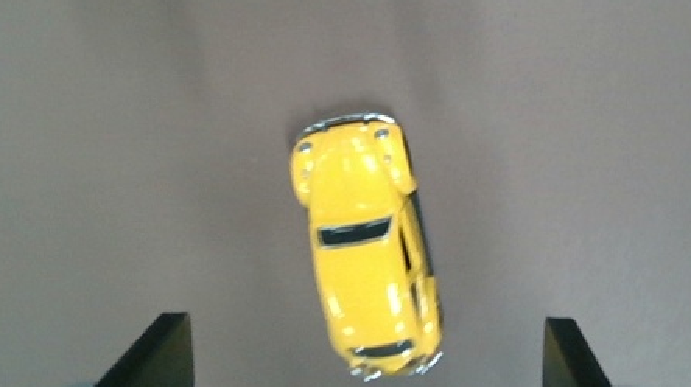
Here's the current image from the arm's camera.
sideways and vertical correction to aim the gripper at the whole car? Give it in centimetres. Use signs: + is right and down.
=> [-0.6, -0.3]
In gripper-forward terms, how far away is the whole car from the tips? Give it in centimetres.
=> 5.9
